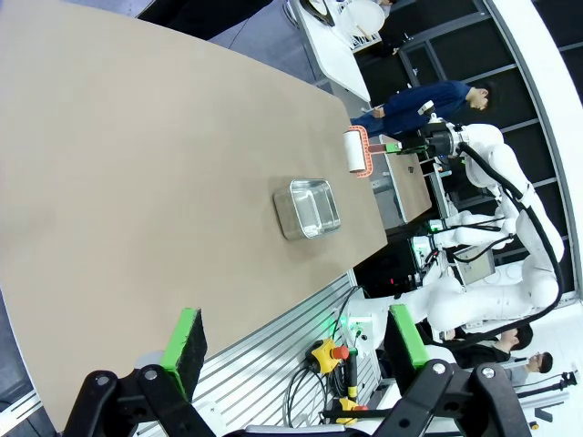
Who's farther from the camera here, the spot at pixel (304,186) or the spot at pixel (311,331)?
spot at pixel (311,331)
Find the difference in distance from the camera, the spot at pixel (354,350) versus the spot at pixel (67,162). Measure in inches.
25.8
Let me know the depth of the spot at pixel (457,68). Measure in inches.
155.7
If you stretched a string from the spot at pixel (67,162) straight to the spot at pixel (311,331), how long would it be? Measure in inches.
30.9
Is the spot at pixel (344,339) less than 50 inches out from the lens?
Yes.
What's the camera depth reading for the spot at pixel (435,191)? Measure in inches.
156.7
